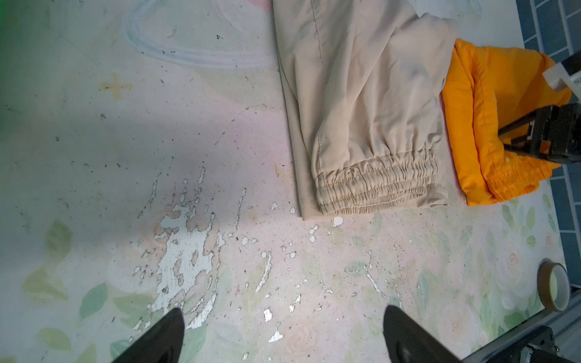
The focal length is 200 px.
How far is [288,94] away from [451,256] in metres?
0.35

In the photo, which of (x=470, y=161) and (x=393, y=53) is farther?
(x=470, y=161)

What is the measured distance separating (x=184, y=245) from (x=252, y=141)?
12.3 cm

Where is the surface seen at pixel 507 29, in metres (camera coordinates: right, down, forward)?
(0.530, -0.372, 0.485)

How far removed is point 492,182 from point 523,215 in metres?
0.22

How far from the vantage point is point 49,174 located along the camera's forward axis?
6.50 inches

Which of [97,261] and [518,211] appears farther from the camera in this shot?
[518,211]

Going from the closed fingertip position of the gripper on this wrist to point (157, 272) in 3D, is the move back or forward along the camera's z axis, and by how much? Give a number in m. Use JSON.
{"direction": "forward", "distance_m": 0.092}

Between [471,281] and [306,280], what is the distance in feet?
1.05

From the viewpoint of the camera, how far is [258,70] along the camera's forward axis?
0.24 metres

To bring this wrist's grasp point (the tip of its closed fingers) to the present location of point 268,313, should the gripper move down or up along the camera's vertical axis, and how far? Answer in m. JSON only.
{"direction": "down", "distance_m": 0.066}

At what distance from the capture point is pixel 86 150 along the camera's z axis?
175 millimetres

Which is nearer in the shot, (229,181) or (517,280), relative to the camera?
(229,181)

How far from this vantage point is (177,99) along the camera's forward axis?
20.5cm

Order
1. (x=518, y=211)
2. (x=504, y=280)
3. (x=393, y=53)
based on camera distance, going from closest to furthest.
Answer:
1. (x=393, y=53)
2. (x=504, y=280)
3. (x=518, y=211)

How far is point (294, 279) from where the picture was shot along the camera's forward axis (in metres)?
0.23

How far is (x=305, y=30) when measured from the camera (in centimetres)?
23.9

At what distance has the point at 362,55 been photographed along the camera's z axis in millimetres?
231

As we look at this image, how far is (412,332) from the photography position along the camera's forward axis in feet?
0.24

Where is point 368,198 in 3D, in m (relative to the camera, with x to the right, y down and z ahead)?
(0.093, 0.002, 0.222)

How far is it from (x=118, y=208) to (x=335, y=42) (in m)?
0.27

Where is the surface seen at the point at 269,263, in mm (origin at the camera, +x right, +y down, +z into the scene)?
(-16, 68, 224)

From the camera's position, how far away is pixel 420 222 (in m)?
0.32

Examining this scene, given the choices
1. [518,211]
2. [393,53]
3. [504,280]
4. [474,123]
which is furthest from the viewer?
[518,211]

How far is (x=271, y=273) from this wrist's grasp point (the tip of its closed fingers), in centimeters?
13.4

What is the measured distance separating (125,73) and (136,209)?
0.12 m

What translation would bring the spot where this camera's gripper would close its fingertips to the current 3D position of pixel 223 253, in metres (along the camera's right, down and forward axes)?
(-0.060, 0.003, 0.114)
